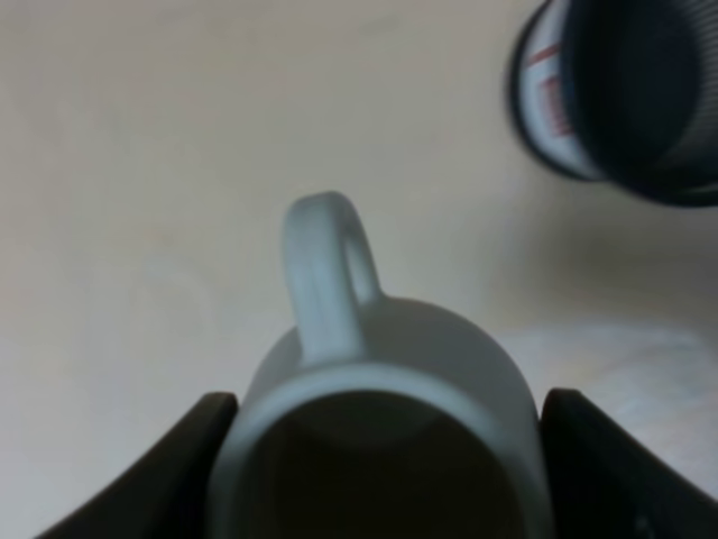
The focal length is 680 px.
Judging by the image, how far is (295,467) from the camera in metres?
0.126

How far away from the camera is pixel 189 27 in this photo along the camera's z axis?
29.2cm

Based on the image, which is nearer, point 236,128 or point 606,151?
point 606,151

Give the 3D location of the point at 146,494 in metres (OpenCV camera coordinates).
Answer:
(-0.025, 0.027, 0.081)

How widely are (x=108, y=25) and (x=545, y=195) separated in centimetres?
20.2

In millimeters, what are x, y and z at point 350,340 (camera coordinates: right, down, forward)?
(-1, 10, 93)

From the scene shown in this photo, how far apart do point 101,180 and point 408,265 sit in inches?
5.55

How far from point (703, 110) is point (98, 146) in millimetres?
253

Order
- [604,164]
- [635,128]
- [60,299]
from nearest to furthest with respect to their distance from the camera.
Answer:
1. [604,164]
2. [635,128]
3. [60,299]

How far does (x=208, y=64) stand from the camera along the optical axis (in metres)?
0.294

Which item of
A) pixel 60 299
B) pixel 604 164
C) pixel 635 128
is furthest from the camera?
pixel 60 299

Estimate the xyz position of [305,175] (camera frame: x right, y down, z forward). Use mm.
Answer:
(-23, -40, 302)

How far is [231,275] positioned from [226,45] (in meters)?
0.099

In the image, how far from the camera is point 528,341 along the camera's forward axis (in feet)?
1.035

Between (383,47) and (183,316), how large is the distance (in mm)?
149

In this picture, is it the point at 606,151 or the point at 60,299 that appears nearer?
the point at 606,151

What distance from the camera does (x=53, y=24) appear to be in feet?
0.958

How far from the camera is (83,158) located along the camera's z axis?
0.300 m

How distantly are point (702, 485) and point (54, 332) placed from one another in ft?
1.020

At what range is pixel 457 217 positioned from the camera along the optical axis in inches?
12.03

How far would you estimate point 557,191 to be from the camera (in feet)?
0.995

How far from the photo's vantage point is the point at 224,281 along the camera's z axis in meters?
0.309

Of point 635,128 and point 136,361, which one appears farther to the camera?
point 136,361
